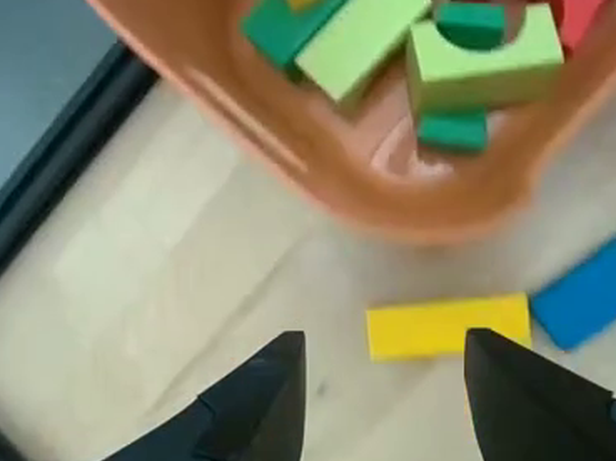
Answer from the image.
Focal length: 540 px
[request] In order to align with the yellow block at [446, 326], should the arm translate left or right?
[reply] Right.
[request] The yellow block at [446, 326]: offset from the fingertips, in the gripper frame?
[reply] 4.2 centimetres right; 5.8 centimetres down; 13.7 centimetres forward.
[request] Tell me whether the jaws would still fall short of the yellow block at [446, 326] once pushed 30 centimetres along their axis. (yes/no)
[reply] No.
